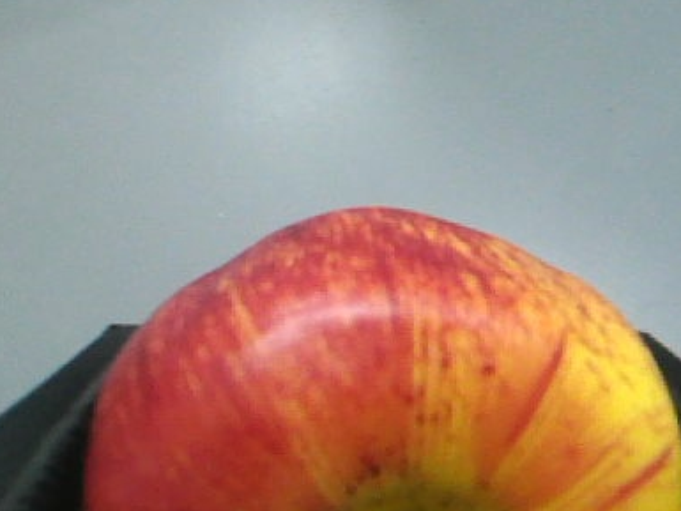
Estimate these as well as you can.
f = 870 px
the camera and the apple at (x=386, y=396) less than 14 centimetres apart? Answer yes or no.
yes
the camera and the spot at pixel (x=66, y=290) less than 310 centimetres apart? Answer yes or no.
yes
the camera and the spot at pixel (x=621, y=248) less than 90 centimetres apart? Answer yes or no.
no
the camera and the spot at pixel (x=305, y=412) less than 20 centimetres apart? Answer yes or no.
yes
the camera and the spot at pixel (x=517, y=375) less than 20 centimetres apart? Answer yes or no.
yes
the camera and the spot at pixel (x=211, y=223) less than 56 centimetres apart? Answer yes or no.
no
